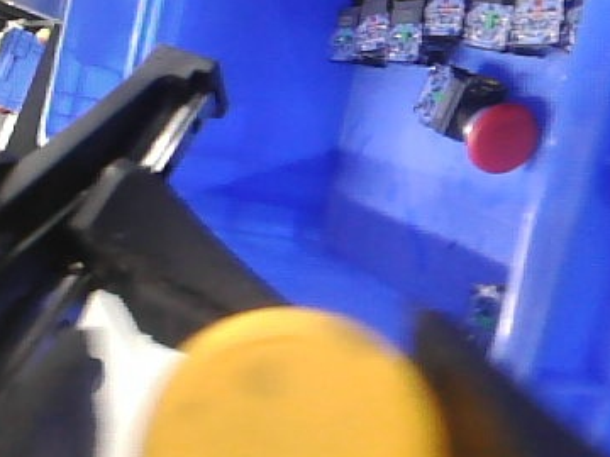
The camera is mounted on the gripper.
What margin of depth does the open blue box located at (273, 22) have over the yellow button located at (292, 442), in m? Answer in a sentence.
The open blue box located at (273, 22) is farther from the camera than the yellow button located at (292, 442) by 0.483 m.
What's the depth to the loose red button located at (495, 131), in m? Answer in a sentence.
The estimated depth of the loose red button located at (495, 131) from the camera is 0.436 m.
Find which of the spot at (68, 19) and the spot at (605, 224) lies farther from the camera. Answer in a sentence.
Of the pair the spot at (68, 19) and the spot at (605, 224), the one farther out is the spot at (68, 19).
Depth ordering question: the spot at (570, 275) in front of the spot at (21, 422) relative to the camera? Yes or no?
No
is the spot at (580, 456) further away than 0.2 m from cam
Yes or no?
No
